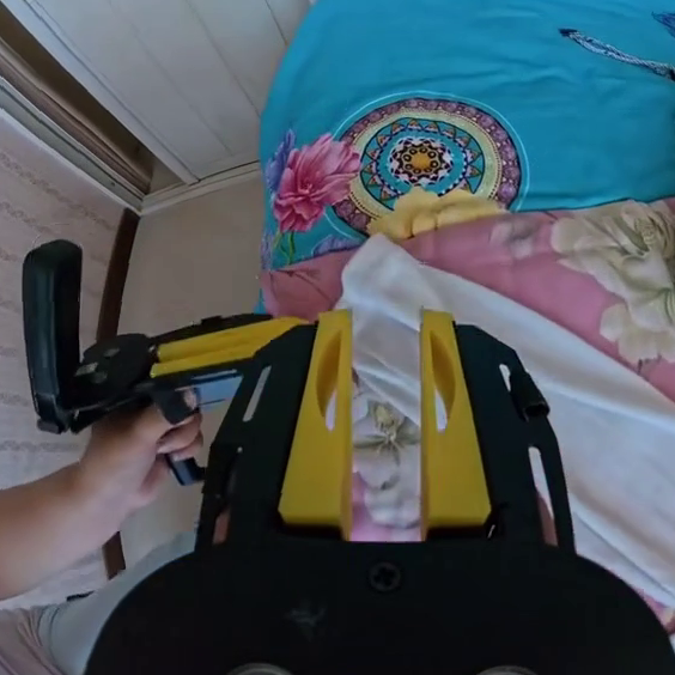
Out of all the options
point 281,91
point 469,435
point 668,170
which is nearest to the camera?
point 469,435

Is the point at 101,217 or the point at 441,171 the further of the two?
the point at 101,217

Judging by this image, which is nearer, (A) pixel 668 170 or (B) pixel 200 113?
(A) pixel 668 170

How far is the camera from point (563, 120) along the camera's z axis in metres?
0.225

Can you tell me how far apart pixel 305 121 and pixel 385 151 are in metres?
0.118

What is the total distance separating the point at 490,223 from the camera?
220 millimetres

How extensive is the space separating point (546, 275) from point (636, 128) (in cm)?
21.9

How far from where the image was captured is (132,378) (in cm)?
16.6

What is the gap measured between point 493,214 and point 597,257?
85 millimetres

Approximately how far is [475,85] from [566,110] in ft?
0.315

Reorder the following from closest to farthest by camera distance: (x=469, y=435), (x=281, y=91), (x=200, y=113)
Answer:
(x=469, y=435) → (x=281, y=91) → (x=200, y=113)

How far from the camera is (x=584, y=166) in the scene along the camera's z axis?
0.692 ft

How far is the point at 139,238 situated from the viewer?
4.056 ft

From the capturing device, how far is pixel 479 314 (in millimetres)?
202

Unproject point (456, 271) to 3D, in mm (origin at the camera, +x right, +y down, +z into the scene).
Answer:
(81, -46, 217)

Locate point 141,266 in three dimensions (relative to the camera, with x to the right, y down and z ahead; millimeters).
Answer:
(-780, -264, 1200)

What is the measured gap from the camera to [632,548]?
0.137 metres

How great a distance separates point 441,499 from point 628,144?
1.160ft

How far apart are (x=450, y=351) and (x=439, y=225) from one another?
173mm

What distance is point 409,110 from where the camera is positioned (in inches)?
10.76

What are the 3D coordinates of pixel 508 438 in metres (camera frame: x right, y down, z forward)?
(0.039, 0.024, 0.070)

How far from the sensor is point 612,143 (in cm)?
20.6

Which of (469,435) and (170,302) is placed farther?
(170,302)
